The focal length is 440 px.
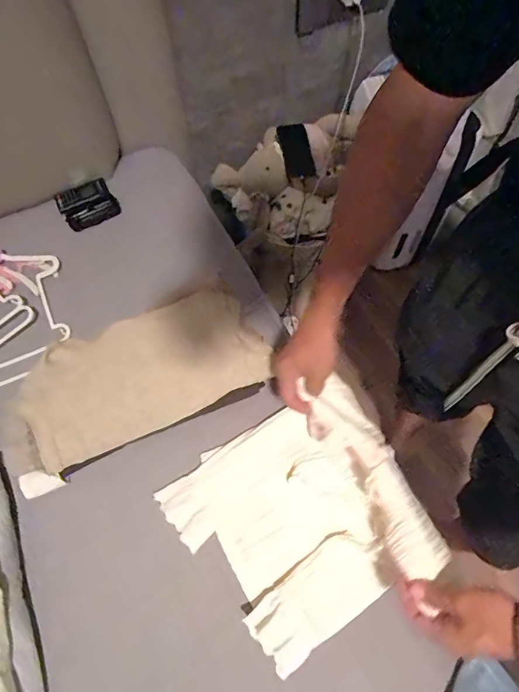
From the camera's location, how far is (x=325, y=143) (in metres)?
1.088

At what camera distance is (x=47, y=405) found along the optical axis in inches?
24.46

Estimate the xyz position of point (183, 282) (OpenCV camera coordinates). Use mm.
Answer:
(-238, -199, 1372)

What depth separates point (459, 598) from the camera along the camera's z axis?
1.453 ft

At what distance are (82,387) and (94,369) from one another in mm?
31

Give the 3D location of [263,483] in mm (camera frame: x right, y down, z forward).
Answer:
(6, 209, 667)

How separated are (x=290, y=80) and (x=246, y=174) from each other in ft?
0.898

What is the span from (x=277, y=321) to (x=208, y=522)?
374mm

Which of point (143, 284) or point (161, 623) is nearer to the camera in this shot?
point (161, 623)

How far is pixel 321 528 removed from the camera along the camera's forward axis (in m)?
0.642

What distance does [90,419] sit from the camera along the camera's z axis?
0.627 metres

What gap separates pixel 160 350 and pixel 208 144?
75.2 cm

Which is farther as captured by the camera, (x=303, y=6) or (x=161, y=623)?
(x=303, y=6)

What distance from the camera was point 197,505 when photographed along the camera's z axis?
2.119 feet

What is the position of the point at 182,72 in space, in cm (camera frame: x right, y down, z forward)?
(-17.2, -61.2, 97.9)

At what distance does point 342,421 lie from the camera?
1.910 ft

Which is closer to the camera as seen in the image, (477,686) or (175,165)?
(477,686)

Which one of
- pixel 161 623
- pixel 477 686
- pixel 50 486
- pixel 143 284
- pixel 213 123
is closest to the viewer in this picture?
pixel 477 686

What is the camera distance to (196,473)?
661 millimetres

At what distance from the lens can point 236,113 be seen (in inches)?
47.17

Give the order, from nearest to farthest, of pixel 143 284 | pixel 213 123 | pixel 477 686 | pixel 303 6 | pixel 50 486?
pixel 477 686 → pixel 50 486 → pixel 303 6 → pixel 213 123 → pixel 143 284

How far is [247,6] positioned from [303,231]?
488 millimetres

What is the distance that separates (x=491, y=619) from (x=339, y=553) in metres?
0.216
